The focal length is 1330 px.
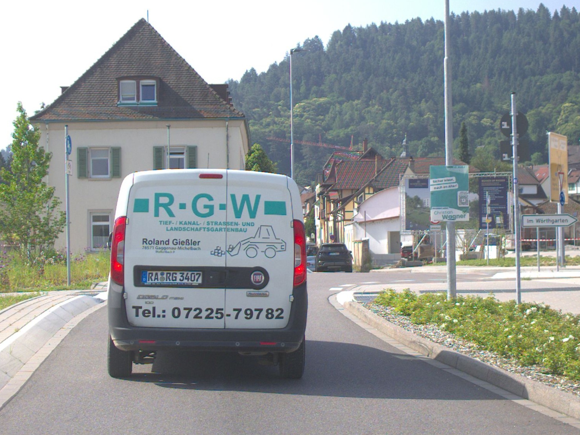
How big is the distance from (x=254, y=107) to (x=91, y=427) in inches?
2572

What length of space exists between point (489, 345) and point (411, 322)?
291cm

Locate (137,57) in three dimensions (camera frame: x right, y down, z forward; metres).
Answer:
(-8.73, -9.12, 76.11)

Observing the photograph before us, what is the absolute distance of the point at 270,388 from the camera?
1120cm

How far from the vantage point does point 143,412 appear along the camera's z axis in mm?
9626

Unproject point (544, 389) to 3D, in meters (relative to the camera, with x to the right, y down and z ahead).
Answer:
(2.04, 1.37, 10.74)

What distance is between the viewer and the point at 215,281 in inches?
427

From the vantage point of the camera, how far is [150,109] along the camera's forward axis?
242 feet

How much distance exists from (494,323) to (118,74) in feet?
202

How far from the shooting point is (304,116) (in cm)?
4908

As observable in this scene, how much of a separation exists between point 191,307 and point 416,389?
2067 millimetres

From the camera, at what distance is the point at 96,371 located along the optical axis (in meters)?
11.8

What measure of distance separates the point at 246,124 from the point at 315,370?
6283 centimetres

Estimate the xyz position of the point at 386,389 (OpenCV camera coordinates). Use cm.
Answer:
(82, 146, 1142)

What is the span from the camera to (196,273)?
36.2ft

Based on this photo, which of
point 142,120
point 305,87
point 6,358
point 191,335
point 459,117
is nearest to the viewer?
point 191,335

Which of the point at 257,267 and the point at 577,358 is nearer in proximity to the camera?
the point at 257,267

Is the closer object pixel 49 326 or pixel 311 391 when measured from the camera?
pixel 311 391

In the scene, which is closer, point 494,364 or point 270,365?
point 270,365

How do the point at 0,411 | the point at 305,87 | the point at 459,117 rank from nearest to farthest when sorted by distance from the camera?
the point at 0,411 → the point at 459,117 → the point at 305,87

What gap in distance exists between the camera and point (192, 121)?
73.8 meters

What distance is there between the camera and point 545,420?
9.78 m

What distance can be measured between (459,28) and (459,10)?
10.6 inches
